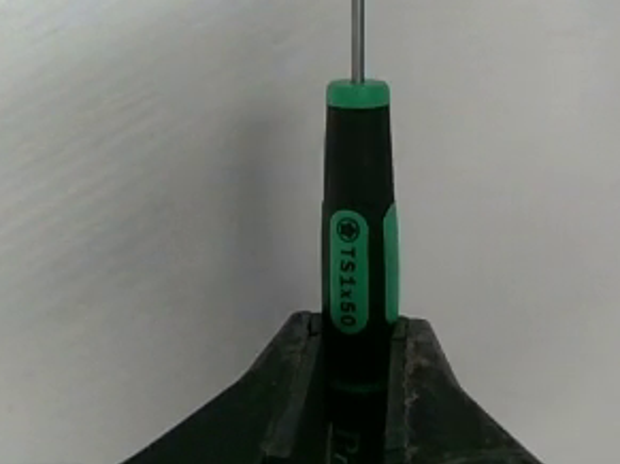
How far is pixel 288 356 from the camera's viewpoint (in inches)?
4.74

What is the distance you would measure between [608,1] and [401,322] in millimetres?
132

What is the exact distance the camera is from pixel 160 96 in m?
0.202

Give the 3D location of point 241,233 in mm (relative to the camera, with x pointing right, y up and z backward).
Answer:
(-17, 0, -217)

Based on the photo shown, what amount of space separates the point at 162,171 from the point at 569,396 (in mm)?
146

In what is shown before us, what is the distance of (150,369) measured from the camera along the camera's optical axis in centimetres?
22.3

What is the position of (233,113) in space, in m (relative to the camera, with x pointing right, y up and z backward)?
(-0.018, 0.029, -0.207)

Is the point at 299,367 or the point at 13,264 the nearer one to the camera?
the point at 299,367

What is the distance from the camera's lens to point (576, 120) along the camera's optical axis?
0.753ft

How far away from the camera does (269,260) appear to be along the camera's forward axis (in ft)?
0.727

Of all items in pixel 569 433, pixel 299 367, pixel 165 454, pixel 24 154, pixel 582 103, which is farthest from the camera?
pixel 569 433

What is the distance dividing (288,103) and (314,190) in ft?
0.078

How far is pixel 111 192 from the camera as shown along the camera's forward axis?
207 millimetres

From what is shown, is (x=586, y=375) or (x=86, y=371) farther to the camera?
(x=586, y=375)

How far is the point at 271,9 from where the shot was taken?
7.93 inches

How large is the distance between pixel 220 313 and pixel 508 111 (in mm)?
94

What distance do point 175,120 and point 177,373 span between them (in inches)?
2.67

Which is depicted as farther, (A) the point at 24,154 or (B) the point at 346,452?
(A) the point at 24,154

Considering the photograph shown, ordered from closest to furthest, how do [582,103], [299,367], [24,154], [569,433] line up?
1. [299,367]
2. [24,154]
3. [582,103]
4. [569,433]

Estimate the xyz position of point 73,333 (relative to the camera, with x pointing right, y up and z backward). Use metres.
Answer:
(-0.059, -0.025, -0.215)

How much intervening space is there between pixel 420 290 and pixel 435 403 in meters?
0.136

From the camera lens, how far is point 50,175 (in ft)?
0.663

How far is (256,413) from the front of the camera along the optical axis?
9.8 cm
